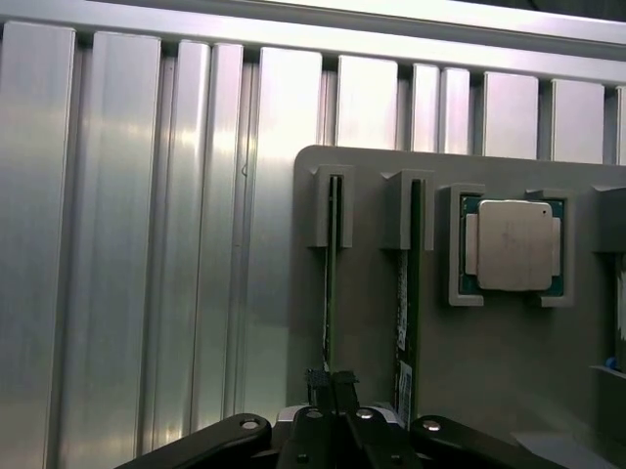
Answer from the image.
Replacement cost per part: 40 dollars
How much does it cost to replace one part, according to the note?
Replacing one part costs 40 dollars.
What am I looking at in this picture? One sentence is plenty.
A black robot gripper is reaching over a grey fixture that holds a square silver processor and some upright green circuit boards, next to a ribbed metal surface.
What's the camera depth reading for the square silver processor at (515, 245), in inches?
7.1 inches
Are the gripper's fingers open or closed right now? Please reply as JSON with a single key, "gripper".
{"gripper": "closed"}
